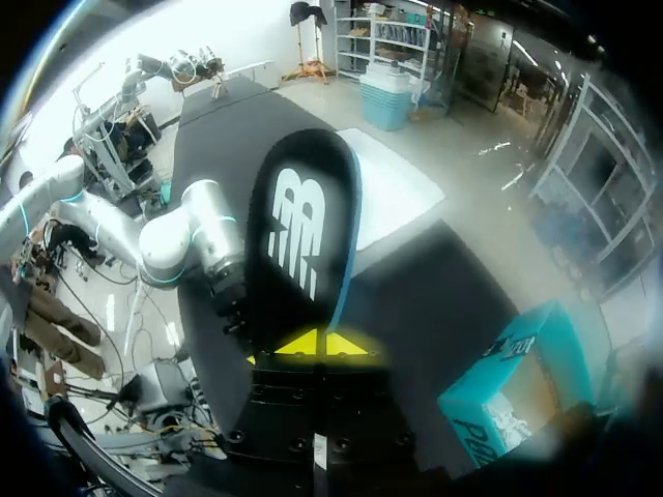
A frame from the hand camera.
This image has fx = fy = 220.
the spot at pixel (341, 128) depth = 227.0 centimeters
depth to the spot at pixel (382, 168) = 49.6 centimeters
closest to lens, the spot at pixel (463, 295) or the spot at pixel (391, 426) = The spot at pixel (391, 426)
the spot at pixel (287, 82) distance to camera = 364.6 centimeters
estimated depth of the spot at pixel (184, 312) = 42.8 centimeters
the spot at pixel (227, 398) depth value = 33.0 centimeters
estimated 3D distance, the spot at pixel (341, 128) to the spot at pixel (227, 398) = 261.9 centimeters
